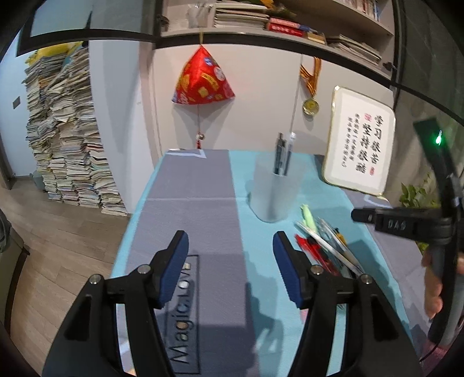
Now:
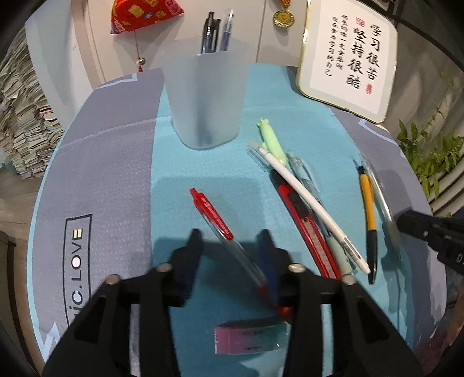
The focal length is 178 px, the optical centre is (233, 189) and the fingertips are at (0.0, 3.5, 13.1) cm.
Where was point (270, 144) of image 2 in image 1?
[308, 221]
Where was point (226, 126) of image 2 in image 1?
[285, 210]
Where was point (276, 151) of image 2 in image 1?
[311, 226]
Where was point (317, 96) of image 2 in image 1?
[336, 182]
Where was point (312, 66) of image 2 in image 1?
[333, 161]
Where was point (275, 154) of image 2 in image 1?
[311, 227]
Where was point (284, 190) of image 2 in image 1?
[315, 247]
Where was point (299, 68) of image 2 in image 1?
[324, 162]
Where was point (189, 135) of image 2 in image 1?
[264, 214]
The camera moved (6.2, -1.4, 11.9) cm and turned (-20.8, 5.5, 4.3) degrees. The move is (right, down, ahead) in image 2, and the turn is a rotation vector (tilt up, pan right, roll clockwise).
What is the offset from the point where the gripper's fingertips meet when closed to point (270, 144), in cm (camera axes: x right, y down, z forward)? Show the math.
Same point in image 1: (308, 221)
Lens distortion: too large to triangulate
Estimated depth ≈ 16.5 cm
Right of the camera ≈ 3.6 cm
Down from the camera ≈ -4.3 cm
Offset = (right, down, depth) - fingertips = (3.6, -4.3, 16.5) - (0.0, 3.5, 13.1) = (3.6, -7.8, 3.4) cm
Is that point where the fingertips would close? no
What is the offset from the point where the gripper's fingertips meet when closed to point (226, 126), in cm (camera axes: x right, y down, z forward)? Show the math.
Same point in image 1: (285, 210)
Lens distortion: too large to triangulate
Estimated depth ≈ 15.5 cm
Right of the camera ≈ -0.6 cm
Down from the camera ≈ -5.7 cm
Offset = (right, down, depth) - fingertips = (-0.6, -5.7, 15.5) - (0.0, 3.5, 13.1) = (-0.6, -9.2, 2.4) cm
Is that point where the fingertips would close? no
